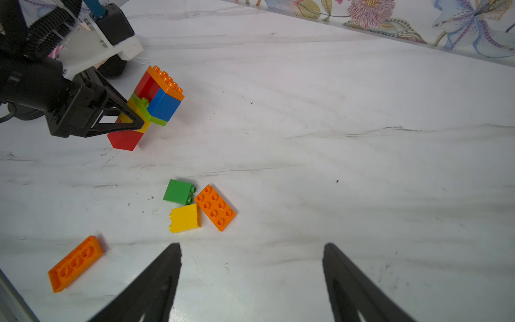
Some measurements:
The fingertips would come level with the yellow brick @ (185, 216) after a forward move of 135 mm.
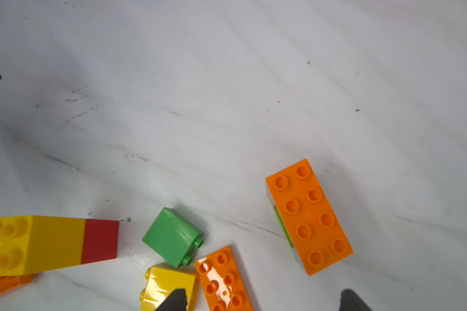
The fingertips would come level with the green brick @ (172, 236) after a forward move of 81 mm.
